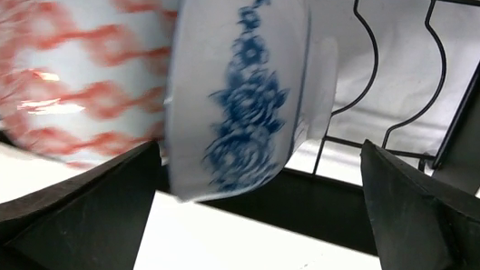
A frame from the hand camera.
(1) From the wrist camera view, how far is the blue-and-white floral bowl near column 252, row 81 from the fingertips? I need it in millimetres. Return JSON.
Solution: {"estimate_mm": 43}
